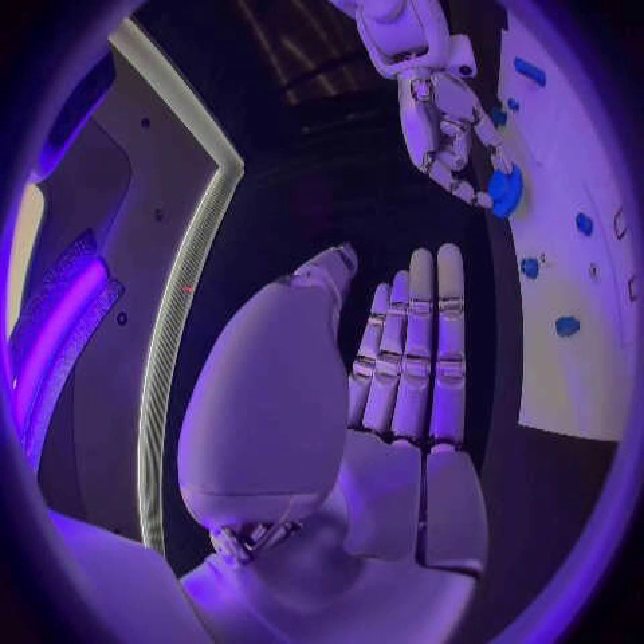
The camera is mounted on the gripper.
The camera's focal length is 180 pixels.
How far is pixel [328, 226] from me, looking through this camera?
76.6 cm
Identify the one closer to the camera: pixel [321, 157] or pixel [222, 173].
pixel [321, 157]
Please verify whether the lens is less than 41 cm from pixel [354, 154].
no
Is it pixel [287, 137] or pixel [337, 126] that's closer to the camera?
pixel [337, 126]
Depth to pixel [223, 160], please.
112.6 cm
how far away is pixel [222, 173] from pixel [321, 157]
85.3 cm
